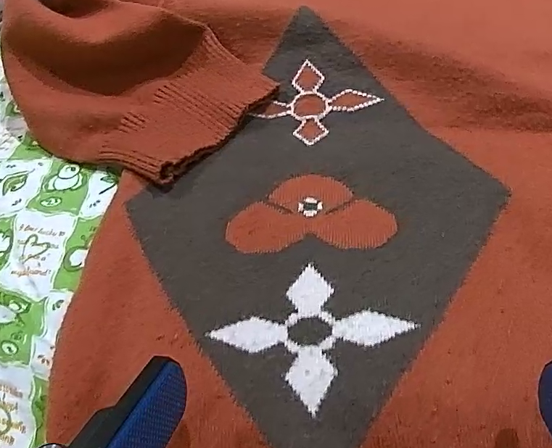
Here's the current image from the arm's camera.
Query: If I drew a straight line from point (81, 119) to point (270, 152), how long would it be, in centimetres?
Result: 12.4 cm
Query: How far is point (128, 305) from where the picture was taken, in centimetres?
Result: 17.4 cm
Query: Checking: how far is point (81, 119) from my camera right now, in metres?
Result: 0.250 m
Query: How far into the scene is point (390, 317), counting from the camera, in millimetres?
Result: 155 mm
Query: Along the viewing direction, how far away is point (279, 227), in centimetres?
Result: 18.9 cm
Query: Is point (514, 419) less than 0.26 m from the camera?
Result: yes
